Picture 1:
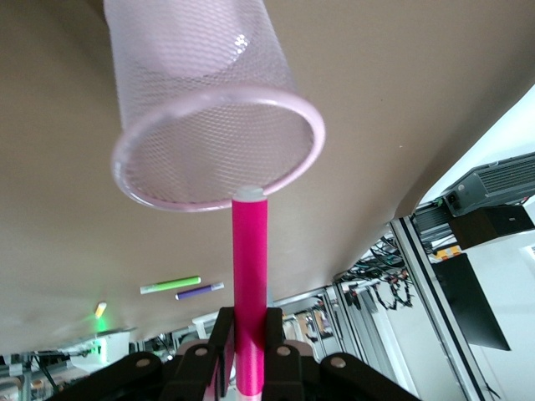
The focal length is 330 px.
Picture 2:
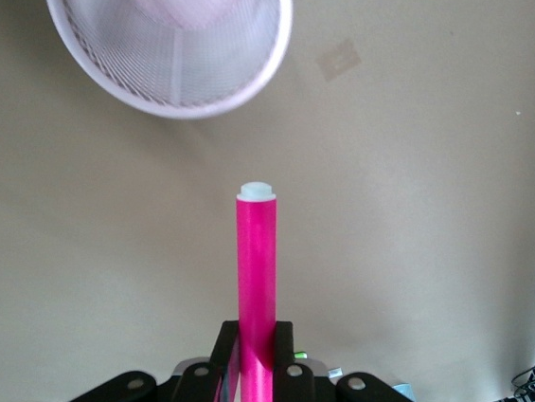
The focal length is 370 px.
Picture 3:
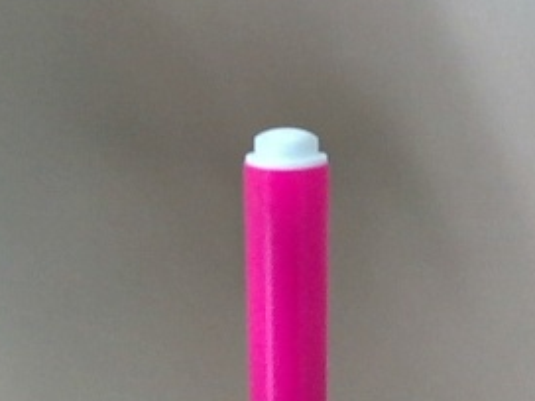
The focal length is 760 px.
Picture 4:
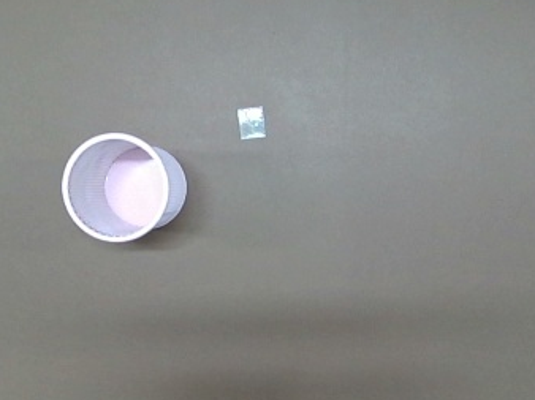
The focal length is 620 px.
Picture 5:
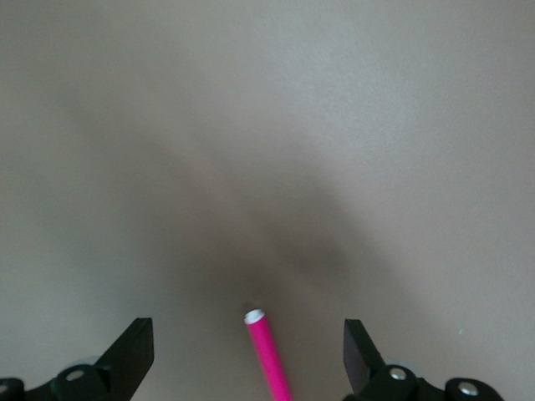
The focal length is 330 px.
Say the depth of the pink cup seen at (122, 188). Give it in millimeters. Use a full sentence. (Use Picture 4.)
The distance from the camera to the pink cup seen at (122, 188) is 597 mm.

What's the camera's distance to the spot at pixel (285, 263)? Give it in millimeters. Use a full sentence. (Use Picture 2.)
The spot at pixel (285, 263) is at a depth of 456 mm.

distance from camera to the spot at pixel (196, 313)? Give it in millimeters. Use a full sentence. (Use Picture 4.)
The spot at pixel (196, 313) has a depth from the camera of 603 mm.

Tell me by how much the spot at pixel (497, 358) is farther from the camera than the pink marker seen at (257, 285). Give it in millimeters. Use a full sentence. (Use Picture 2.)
The front-to-back separation from the pink marker seen at (257, 285) back to the spot at pixel (497, 358) is 807 mm.

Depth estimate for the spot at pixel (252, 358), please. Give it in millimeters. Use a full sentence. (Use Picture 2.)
The distance between the lens and the spot at pixel (252, 358) is 146 mm.

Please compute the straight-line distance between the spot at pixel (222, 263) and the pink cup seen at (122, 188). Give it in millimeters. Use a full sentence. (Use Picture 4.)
Between the spot at pixel (222, 263) and the pink cup seen at (122, 188), the distance is 121 mm.

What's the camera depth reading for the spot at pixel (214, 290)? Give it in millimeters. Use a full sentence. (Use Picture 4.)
The estimated depth of the spot at pixel (214, 290) from the camera is 602 mm.

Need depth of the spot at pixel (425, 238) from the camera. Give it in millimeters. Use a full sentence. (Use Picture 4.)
The spot at pixel (425, 238) has a depth from the camera of 590 mm.

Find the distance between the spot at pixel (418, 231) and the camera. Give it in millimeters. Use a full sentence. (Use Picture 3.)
The distance between the camera and the spot at pixel (418, 231) comes out to 337 mm.

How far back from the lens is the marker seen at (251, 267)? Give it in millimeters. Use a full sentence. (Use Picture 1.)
The marker seen at (251, 267) has a depth from the camera of 139 mm.

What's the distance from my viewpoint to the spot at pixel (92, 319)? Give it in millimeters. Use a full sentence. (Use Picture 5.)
Along the camera's viewing axis, the spot at pixel (92, 319) is 320 mm out.

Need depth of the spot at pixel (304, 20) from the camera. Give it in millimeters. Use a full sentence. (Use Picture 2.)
The distance between the camera and the spot at pixel (304, 20) comes out to 244 mm.

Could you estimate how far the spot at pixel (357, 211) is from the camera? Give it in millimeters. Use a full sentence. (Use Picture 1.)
The distance between the lens and the spot at pixel (357, 211) is 623 mm.

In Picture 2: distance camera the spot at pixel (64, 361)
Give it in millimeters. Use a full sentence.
Along the camera's viewing axis, the spot at pixel (64, 361) is 561 mm out.

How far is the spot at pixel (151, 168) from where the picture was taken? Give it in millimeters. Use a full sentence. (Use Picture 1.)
The distance between the lens and the spot at pixel (151, 168) is 152 mm.

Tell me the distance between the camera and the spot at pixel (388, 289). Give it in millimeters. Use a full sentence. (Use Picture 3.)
The spot at pixel (388, 289) lies at roughly 349 mm from the camera.

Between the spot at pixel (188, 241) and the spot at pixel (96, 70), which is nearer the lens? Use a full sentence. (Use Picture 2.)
Looking at the spot at pixel (96, 70) and the spot at pixel (188, 241), what sits nearer the lens is the spot at pixel (96, 70).

